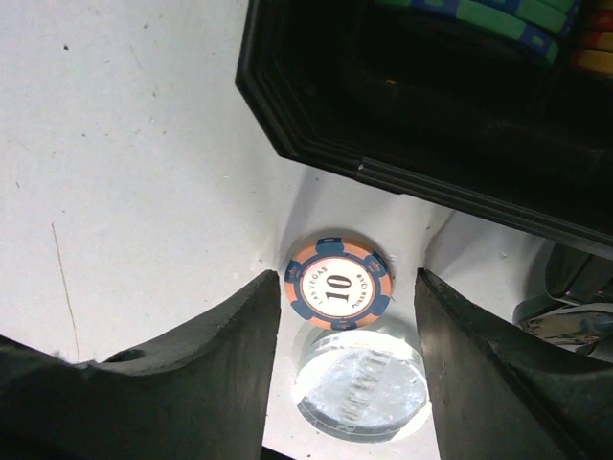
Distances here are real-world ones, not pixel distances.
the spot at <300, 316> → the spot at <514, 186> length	10.5 centimeters
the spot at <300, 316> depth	16.6 centimeters
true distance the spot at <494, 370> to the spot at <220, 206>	10.8 centimeters
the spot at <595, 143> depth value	8.1 centimeters
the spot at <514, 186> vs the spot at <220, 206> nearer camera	The spot at <514, 186>
